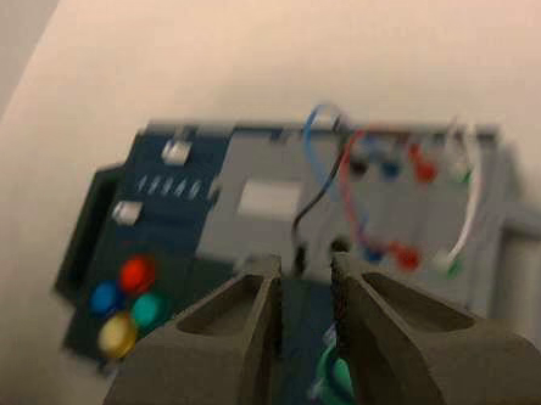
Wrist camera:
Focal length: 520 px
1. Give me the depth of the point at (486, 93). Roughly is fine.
Looks like 41 cm.
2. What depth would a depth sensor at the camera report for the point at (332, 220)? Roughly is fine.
Somewhere near 34 cm.
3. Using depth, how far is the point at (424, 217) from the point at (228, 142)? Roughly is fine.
Just about 17 cm.
